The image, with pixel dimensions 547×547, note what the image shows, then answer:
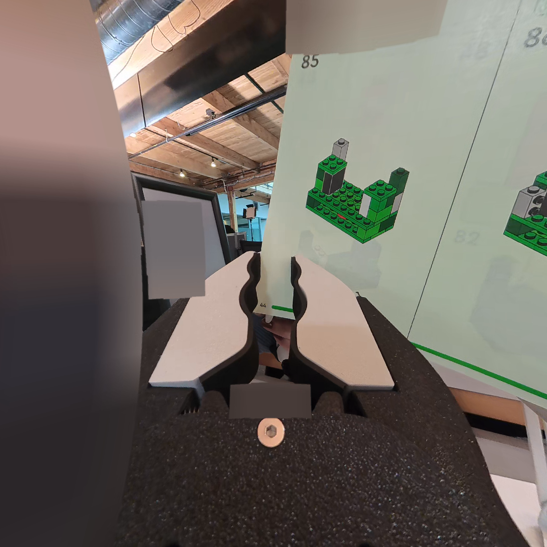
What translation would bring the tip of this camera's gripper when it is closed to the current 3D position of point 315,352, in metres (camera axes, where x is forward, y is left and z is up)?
(-0.072, -0.013, -0.034)

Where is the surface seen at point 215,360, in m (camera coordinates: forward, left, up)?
(0.068, 0.017, -0.026)

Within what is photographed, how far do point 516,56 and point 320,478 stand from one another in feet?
0.58

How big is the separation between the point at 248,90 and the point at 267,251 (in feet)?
13.35

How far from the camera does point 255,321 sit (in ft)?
0.95

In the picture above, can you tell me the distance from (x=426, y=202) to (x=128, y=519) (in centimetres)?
15.4

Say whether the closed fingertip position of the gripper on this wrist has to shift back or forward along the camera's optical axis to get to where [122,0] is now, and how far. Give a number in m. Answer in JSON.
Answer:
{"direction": "forward", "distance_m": 1.483}

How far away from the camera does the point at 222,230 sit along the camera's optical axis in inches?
25.07

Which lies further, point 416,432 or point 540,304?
point 540,304

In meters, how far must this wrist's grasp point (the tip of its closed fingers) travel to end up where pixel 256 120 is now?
4.82

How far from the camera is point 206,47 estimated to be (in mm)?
1961

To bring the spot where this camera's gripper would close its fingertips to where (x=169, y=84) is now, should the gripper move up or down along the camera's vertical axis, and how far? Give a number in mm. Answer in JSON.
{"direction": "up", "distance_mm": 1881}

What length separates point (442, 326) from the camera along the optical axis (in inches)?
4.74

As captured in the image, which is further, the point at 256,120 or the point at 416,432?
the point at 256,120

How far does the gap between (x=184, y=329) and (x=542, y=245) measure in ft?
0.52

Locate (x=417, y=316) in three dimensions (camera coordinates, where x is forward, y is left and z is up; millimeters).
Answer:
(125, -78, -23)

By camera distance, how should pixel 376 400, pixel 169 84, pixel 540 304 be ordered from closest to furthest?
pixel 376 400 → pixel 540 304 → pixel 169 84

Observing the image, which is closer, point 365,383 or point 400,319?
point 365,383

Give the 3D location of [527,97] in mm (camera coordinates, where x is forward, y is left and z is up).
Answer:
(102, -113, 78)

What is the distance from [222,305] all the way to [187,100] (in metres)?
3.02

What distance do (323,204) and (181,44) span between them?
292.0 centimetres

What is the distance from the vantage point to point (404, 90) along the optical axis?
0.12 metres

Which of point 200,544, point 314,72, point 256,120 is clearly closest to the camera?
point 200,544

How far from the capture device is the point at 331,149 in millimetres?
134

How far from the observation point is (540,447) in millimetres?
188

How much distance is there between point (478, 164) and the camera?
0.11 m

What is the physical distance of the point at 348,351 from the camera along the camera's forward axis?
0.234 ft
